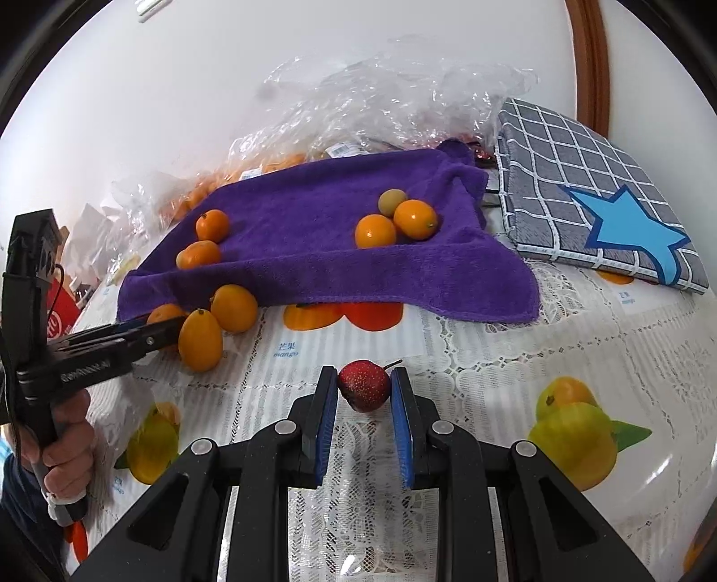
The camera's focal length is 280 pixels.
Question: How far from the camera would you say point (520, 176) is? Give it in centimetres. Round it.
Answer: Approx. 22 centimeters.

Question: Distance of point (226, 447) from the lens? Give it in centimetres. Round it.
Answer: Approx. 7 centimeters.

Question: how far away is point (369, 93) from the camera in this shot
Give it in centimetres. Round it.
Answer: Approx. 33 centimeters.

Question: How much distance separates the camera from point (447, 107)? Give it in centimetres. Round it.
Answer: Approx. 27 centimeters.

